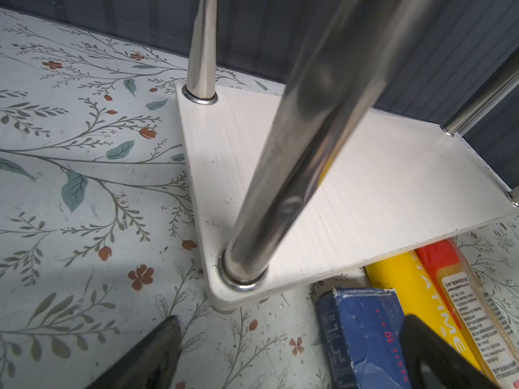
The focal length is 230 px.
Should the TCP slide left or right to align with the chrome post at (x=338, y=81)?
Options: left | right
right
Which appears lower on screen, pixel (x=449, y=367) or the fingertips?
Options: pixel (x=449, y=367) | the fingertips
pixel (x=449, y=367)
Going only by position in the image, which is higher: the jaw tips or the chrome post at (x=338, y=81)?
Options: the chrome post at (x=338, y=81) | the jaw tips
the chrome post at (x=338, y=81)
